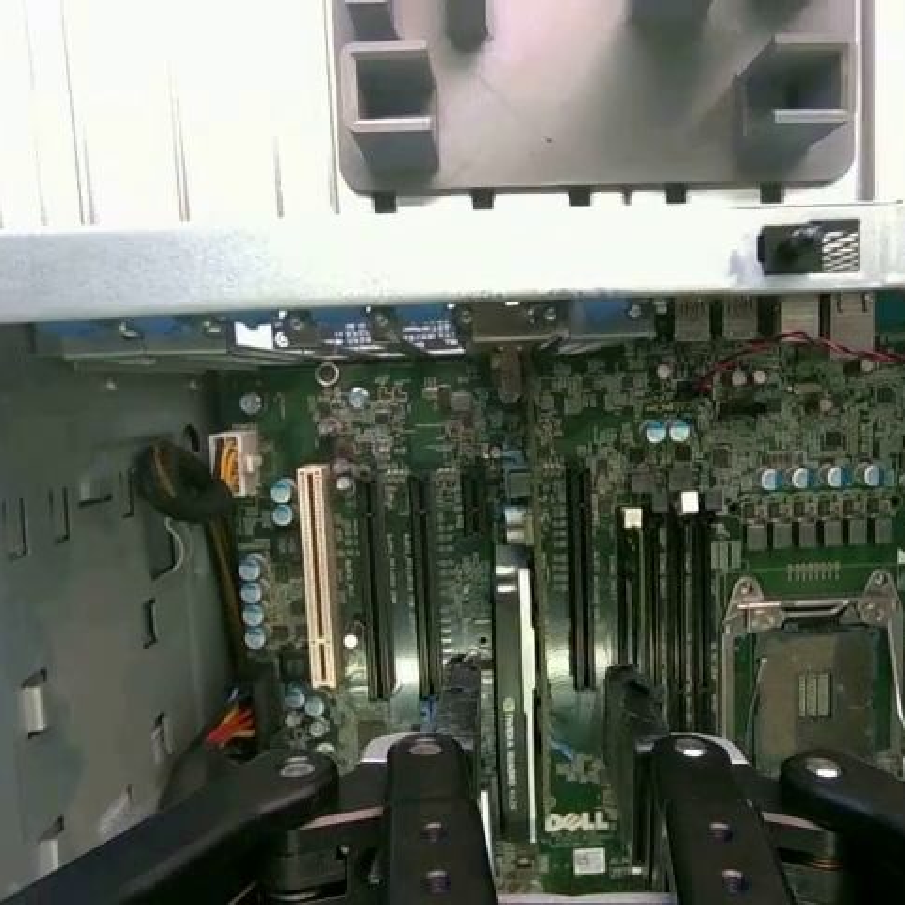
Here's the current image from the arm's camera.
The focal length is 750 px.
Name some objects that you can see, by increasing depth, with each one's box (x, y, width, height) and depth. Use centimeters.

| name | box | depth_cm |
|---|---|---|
| black cable bundle | [134, 441, 111, 234] | 22.7 |
| gray plastic panel | [334, 0, 522, 194] | 27.8 |

